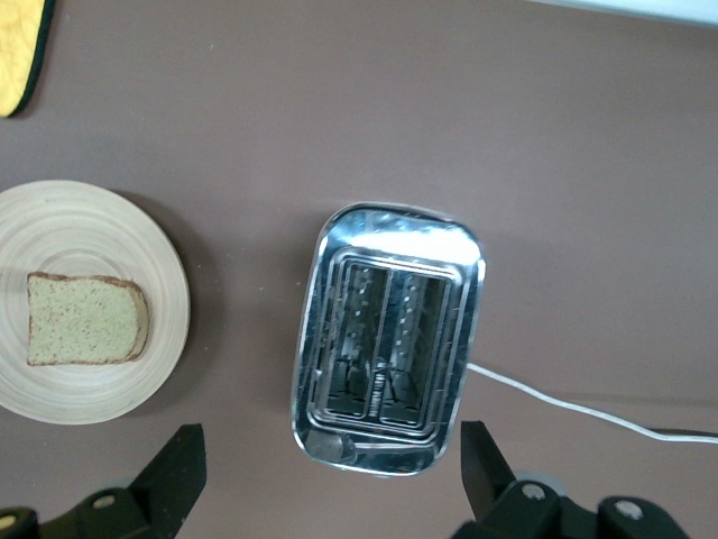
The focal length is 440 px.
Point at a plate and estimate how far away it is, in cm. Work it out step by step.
Pixel: (63, 227)
Endpoints: (94, 186), (94, 422)
Apparent size = 422 − 186 = 236 px
Real size ≈ 30.0 cm
Distance from the camera = focal length × real size / apparent size = 440 × 30.0 / 236 = 55.9 cm
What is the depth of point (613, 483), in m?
0.595
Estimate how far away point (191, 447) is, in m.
0.138
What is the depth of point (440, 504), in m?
0.597
